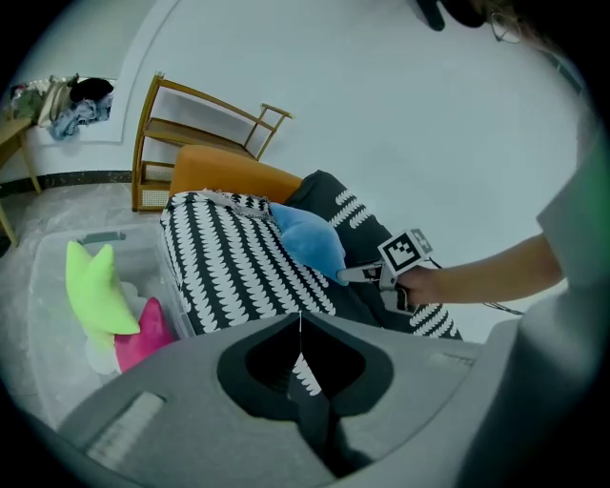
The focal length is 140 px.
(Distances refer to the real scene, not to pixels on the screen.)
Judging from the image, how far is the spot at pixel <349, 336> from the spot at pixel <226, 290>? Around 31.4 centimeters
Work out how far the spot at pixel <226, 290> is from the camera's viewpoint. Around 30.0 centimeters
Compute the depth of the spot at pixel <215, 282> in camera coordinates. Around 29.9 centimeters
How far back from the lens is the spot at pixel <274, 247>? Around 48.8 centimeters
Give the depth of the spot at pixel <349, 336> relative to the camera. Around 6.7 centimeters
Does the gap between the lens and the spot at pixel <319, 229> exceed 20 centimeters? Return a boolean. True
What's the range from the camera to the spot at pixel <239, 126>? Around 82.5 centimeters
